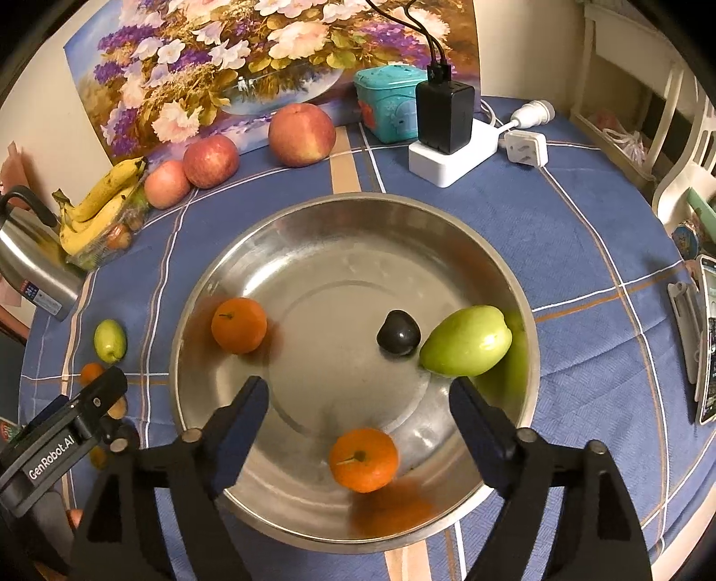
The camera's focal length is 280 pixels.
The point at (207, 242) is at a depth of 24.7 cm.
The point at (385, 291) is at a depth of 19.2 cm.
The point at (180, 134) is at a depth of 27.7 cm.
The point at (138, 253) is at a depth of 27.3 cm.
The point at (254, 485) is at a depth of 12.9 cm.
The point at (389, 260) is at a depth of 20.0 cm.
